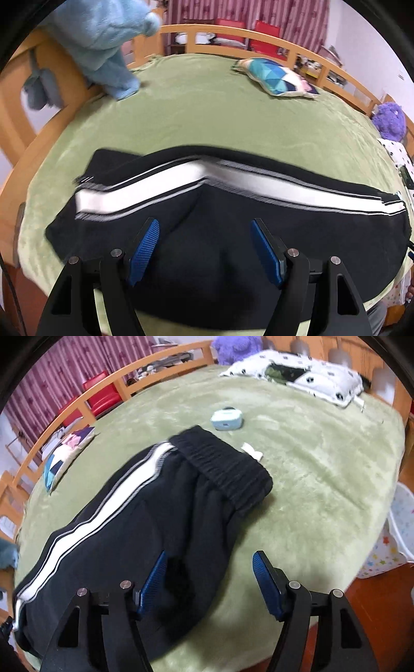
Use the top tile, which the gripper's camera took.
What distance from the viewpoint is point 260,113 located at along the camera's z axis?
416 millimetres

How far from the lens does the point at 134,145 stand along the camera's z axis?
29.9cm

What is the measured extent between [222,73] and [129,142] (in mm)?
570

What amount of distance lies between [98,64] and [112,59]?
96 mm

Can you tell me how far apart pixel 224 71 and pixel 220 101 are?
0.370 m

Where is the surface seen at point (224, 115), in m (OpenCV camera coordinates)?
(0.051, -0.167, 0.386)

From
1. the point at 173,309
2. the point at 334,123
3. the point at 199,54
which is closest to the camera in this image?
the point at 173,309

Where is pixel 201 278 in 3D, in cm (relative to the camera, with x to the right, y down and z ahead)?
(-0.4, 11.5, 16.1)

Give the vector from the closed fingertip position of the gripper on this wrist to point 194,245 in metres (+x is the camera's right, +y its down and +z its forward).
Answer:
(-0.012, 0.044, 0.053)

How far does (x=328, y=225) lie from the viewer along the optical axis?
0.210 metres

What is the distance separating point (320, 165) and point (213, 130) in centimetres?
27.5

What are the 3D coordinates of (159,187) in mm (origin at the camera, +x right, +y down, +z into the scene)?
(-61, 9, 208)

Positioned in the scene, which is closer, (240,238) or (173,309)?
(173,309)

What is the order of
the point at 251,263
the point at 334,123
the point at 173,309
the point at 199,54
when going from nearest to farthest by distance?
the point at 173,309 < the point at 251,263 < the point at 334,123 < the point at 199,54

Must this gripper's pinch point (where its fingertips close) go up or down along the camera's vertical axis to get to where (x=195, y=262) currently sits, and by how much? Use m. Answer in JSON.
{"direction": "down", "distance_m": 0.063}

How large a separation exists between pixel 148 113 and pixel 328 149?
51.7 centimetres

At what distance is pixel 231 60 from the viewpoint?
0.748 m

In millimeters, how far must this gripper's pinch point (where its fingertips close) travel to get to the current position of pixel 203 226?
78

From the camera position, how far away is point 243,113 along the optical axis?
40.4cm

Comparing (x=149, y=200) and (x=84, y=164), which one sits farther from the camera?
(x=84, y=164)

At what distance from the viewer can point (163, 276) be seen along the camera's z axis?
15.9cm

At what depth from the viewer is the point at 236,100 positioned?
1.486 feet

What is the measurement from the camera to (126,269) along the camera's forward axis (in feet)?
0.203

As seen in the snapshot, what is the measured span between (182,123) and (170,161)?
0.174 metres

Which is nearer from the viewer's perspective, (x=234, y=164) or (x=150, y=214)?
(x=150, y=214)

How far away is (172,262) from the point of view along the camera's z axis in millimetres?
170

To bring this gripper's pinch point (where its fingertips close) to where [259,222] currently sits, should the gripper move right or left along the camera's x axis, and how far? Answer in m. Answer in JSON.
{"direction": "right", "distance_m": 0.039}
